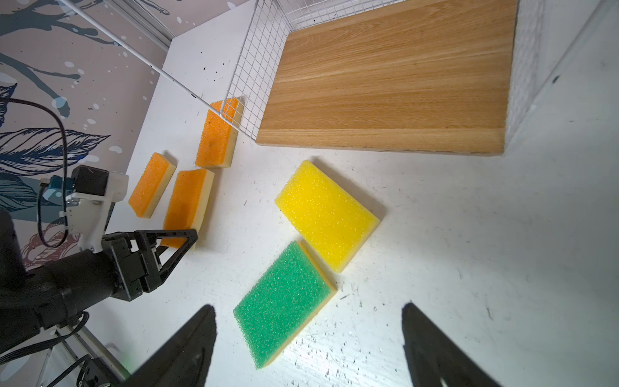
depth from camera for the green sponge near (287, 297)
Answer in a sentence. It's 238 mm away.
Robot self-check: advance 100 mm in gripper direction; still short of the yellow sponge near (334, 223)? Return a boolean. True
Lateral offset, tool tip to the green sponge near (287, 297)? Tell me briefly. 22 mm to the left, more or less.
How much left-right adjustment before the fingers are lined up with the yellow sponge near (334, 223)? Reply in plain English. Roughly 30 mm to the right for the yellow sponge near (334, 223).
